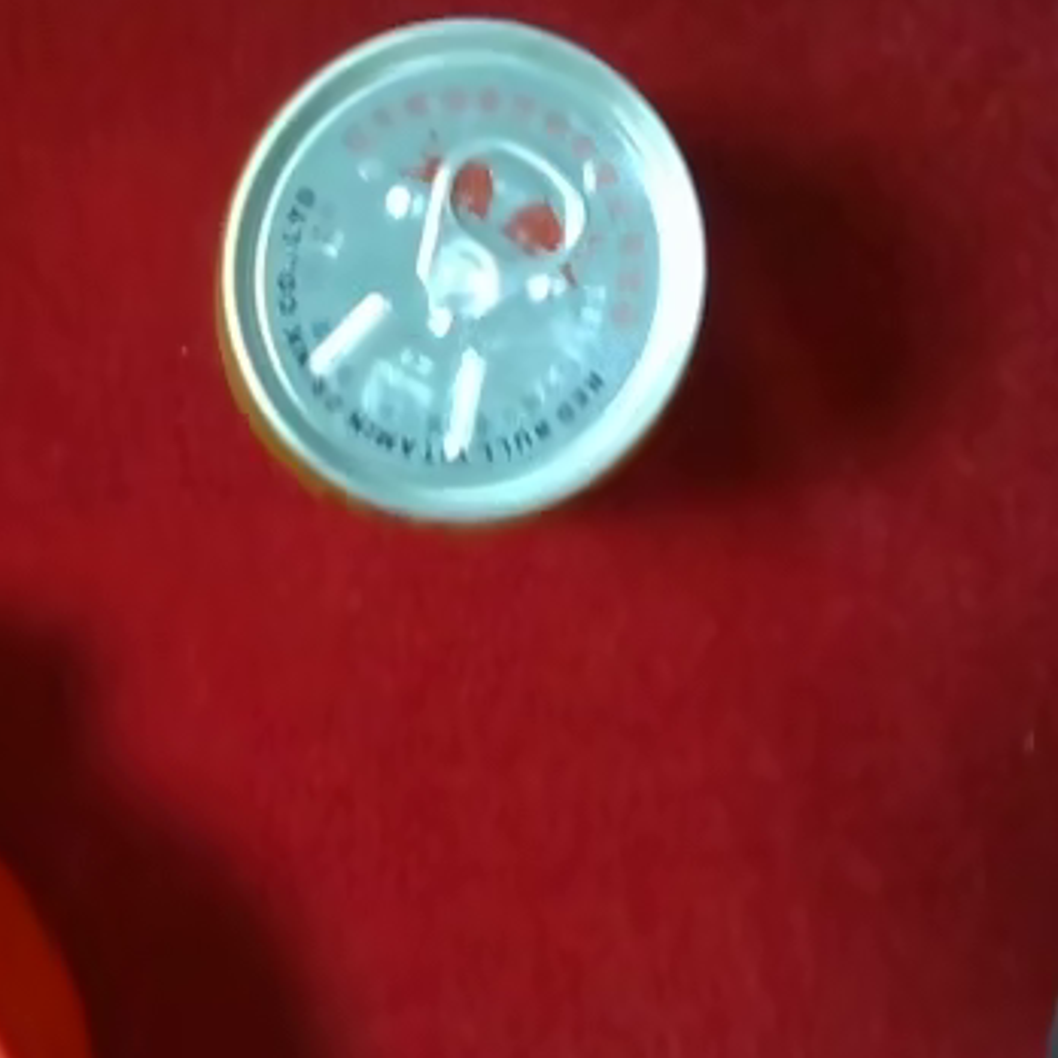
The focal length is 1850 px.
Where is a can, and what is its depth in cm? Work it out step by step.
Location: (469, 259)
Endpoints: (462, 19), (462, 521)
Span in pixels = 521 - 19 = 502 px
Physical span ≈ 6.1 cm
Distance from the camera = focal length × physical span / span in pixels = 1850 × 6.1 / 502 = 22.5 cm
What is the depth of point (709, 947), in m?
0.336
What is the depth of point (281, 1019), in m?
0.342
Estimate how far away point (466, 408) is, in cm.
23.8
